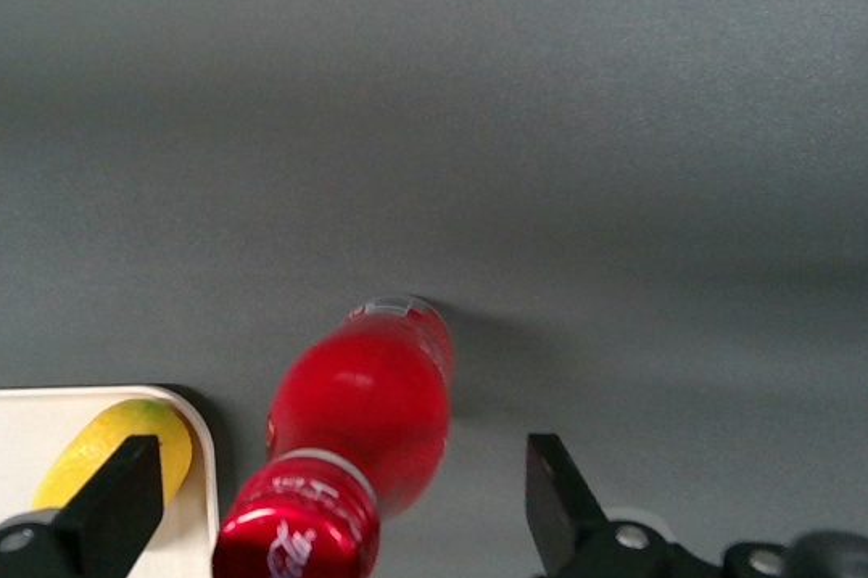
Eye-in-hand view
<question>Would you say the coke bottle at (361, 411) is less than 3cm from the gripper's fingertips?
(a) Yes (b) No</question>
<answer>a</answer>
